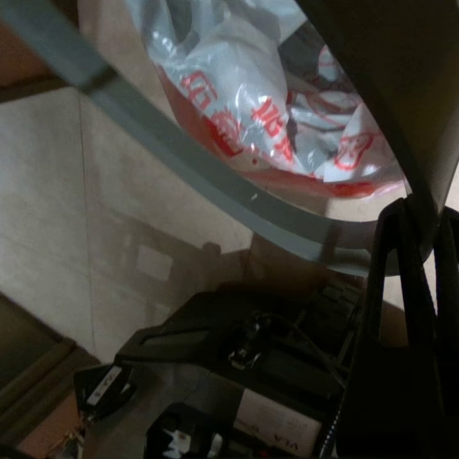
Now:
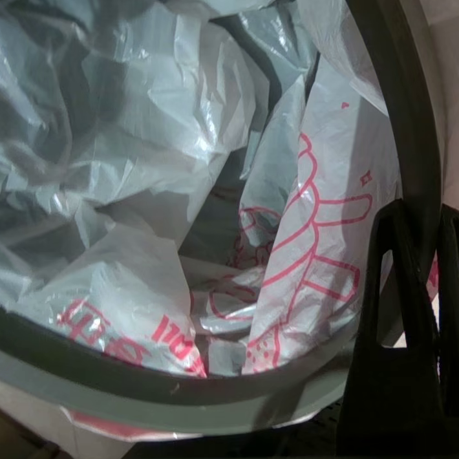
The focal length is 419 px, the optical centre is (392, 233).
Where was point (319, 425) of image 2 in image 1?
[333, 301]
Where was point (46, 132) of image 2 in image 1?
out of view
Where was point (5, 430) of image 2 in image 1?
[26, 325]
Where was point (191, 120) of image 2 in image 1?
out of view
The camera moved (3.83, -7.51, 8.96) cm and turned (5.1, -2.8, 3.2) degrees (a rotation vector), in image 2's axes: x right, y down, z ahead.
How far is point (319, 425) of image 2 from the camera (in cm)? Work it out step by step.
Match in image 1: (333, 301)
Lens distortion: small
Corrected for the turn = (333, 301) rotated by (-5.1, 2.8, -3.2) degrees = (358, 342)
Disparity in y = 342 - 425 = -83 px
Pixels from centre = 342 - 233 = 109 px
Depth = (focal length * move down - pixels from centre * move ahead) / disparity = (419 * (-7.51) - 109 * 8.96) / (-83) = (-3146.69 - 976.64) / (-83) = -4123.33 / (-83) = 49.7 cm
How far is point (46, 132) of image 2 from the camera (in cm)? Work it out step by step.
Match in image 1: out of view, so can't triangulate
Depth by eye ~ 20.2 cm
